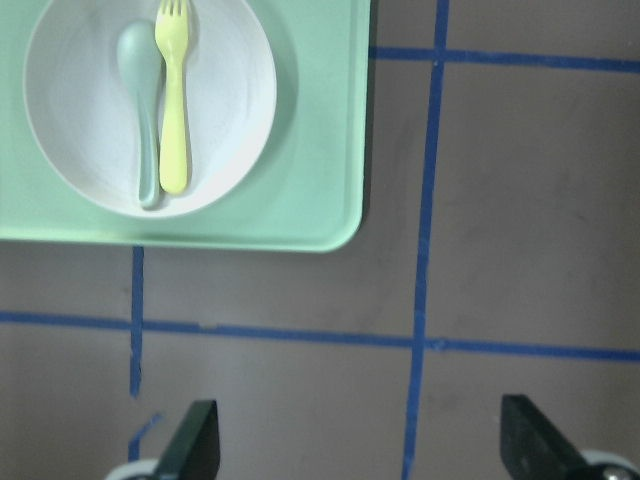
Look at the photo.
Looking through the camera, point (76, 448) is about 0.42 m away.
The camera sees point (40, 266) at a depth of 0.40 m.
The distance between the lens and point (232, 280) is 0.40 m.
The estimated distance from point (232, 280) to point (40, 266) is 0.17 m.
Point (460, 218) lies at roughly 0.39 m from the camera.
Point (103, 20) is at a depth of 0.37 m.
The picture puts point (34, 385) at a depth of 0.41 m.
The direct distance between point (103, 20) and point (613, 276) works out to 0.47 m.
